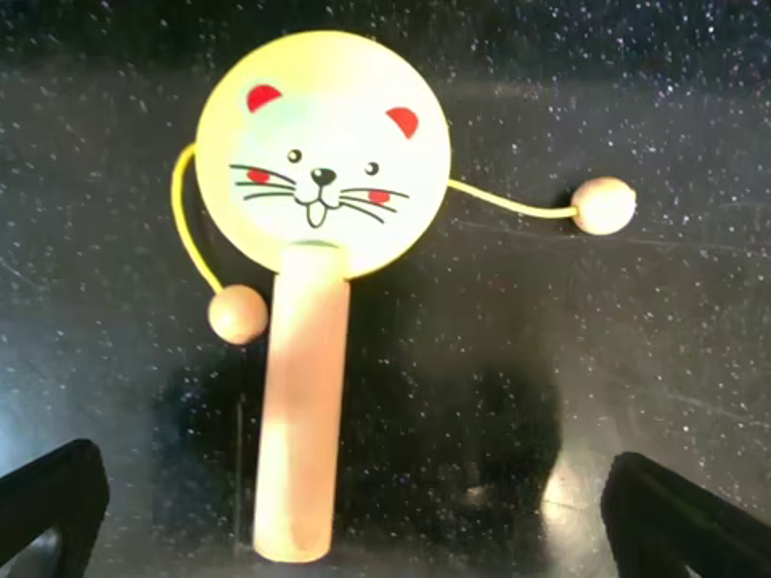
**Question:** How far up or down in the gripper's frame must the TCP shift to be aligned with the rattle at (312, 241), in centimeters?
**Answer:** up: 3.8 centimeters

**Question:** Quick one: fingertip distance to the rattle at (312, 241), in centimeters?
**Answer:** approx 4.1 centimeters

